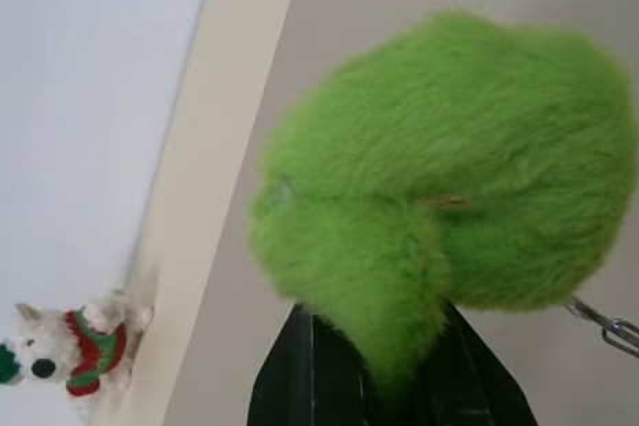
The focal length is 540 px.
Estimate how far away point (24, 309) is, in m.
0.407
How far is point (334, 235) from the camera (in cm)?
6.8
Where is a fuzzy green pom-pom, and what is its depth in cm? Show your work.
Pixel: (448, 188)
Edges: (278, 291), (626, 77)
Size in the image = √((626 - 278)² + (291 - 77)²) = 409 px
Actual size ≈ 5.5 cm
Depth = focal length × actual size / size in the image = 540 × 5.5 / 409 = 7.3 cm
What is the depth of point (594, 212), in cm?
7.1
